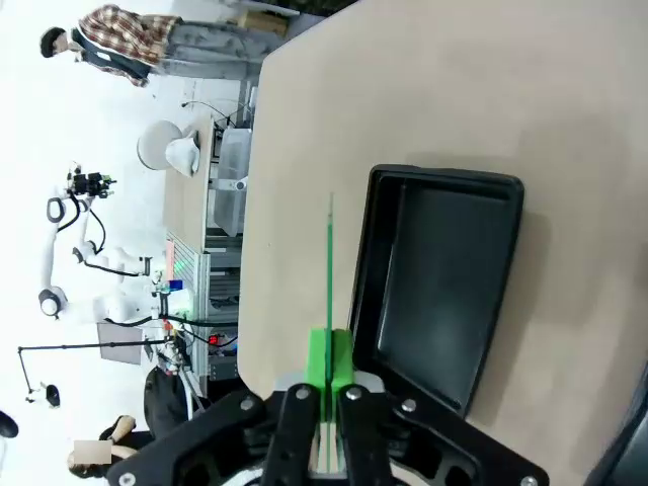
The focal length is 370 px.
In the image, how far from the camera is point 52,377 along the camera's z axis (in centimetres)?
231.8

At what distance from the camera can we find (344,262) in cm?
38.2

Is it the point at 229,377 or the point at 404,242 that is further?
the point at 229,377

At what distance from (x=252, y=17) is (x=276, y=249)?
2.668 meters

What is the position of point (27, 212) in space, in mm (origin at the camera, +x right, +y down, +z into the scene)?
(-2388, -328, 2215)

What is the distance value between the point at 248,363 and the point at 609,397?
566 millimetres

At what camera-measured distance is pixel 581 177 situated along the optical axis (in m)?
0.179

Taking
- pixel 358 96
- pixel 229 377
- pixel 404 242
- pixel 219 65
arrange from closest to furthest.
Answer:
pixel 404 242
pixel 358 96
pixel 229 377
pixel 219 65

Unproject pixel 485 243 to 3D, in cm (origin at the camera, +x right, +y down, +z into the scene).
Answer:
(11.5, -0.7, 24.0)

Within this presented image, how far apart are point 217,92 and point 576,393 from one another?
340.5 centimetres

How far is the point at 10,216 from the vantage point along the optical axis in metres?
2.124

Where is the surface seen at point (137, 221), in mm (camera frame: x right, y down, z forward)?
(-1580, -267, 2787)

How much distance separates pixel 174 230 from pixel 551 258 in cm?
202.2

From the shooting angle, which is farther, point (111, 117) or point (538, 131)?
point (111, 117)

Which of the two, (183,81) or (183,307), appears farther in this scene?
(183,81)

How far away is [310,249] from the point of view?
44.0cm

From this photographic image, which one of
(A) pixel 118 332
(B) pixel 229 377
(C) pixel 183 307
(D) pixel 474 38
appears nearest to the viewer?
(D) pixel 474 38

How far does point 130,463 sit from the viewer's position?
0.072 metres

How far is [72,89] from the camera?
227.6 cm

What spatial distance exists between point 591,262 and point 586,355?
57mm

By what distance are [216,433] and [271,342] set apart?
45.6 centimetres

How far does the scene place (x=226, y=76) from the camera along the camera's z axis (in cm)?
213.0

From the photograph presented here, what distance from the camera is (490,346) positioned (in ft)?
0.771
